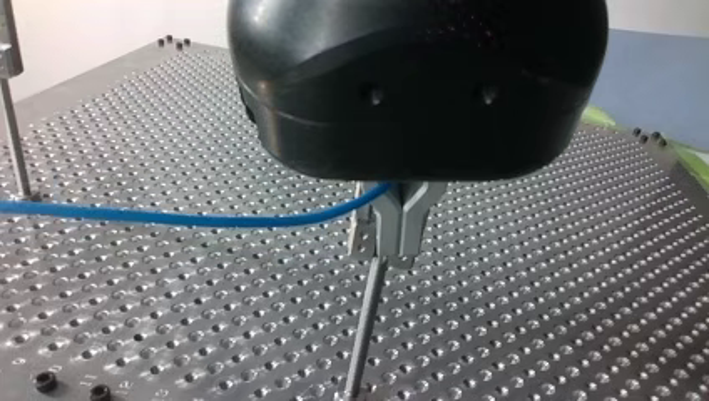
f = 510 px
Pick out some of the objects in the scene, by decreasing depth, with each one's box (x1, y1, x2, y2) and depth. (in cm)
metal rod: [0, 79, 32, 199], 39.2 cm
black screw: [33, 371, 59, 393], 26.5 cm
metal rod: [344, 257, 388, 401], 24.5 cm

